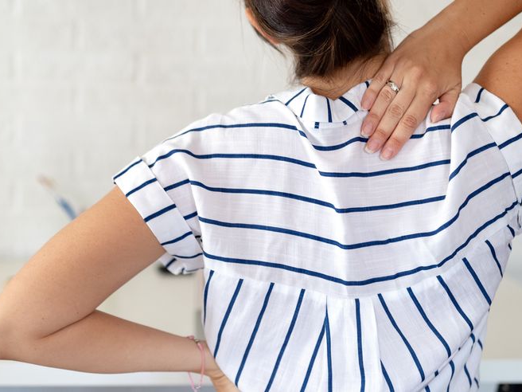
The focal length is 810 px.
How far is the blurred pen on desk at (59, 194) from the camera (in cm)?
172.5
